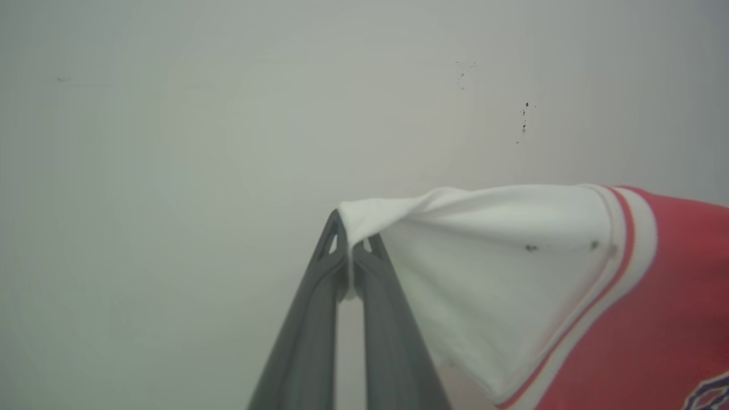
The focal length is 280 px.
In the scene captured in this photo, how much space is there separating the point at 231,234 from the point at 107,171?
6.66 inches

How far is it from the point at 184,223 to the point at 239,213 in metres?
0.07

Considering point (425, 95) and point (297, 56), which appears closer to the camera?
point (297, 56)

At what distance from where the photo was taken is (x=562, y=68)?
435 mm

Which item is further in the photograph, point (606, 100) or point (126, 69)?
point (606, 100)

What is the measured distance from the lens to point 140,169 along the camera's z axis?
35.2cm

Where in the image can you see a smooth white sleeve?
(501, 257)

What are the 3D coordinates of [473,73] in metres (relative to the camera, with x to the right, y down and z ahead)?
(0.171, -0.191, 0.429)

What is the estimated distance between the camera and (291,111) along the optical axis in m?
0.38

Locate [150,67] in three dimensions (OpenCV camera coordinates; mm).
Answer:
(-262, -162, 339)

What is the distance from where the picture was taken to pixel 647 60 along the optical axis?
1.442 feet

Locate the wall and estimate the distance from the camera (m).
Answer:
(171,114), 0.352 m

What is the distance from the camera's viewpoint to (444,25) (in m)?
0.41

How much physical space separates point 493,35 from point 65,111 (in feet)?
1.91

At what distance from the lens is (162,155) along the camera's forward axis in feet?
1.17

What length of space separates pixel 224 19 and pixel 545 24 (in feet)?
1.52

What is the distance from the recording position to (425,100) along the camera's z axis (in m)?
0.43

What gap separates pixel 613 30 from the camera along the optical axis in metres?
0.42
